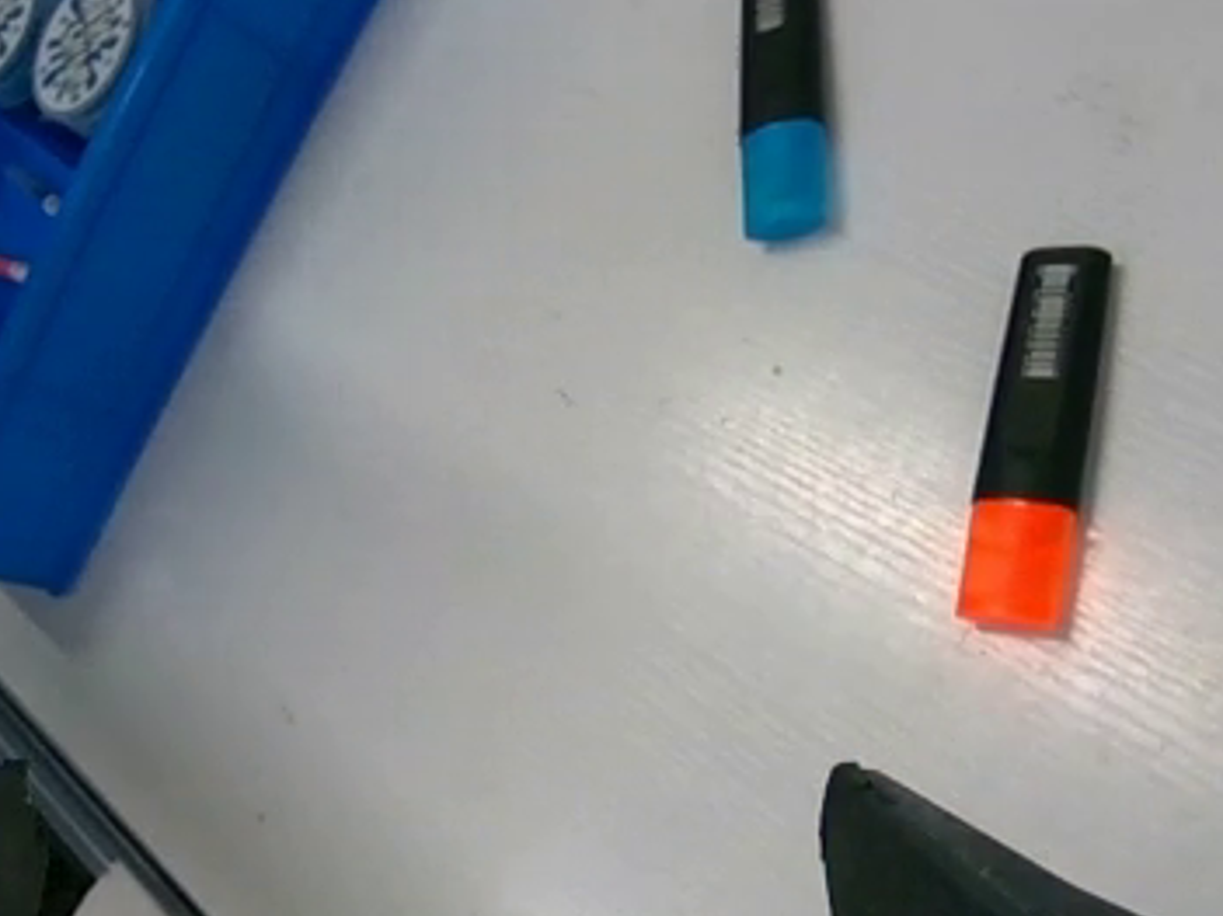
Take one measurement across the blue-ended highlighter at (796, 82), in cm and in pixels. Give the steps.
Physical span ≈ 2.6 cm
Opposite edges: (745, 84), (828, 81)
Span in pixels = √((828 - 745)² + (84 - 81)²) = 83 px
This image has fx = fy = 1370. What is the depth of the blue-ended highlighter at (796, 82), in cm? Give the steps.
Depth = focal length × physical span / span in pixels = 1370 × 2.6 / 83 = 42.9 cm
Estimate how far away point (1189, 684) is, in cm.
34.4
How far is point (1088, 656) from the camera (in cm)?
35.9
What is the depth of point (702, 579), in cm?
42.8
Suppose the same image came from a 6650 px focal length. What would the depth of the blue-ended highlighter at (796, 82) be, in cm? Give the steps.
Depth = focal length × physical span / span in pixels = 6650 × 2.6 / 83 = 208.3 cm
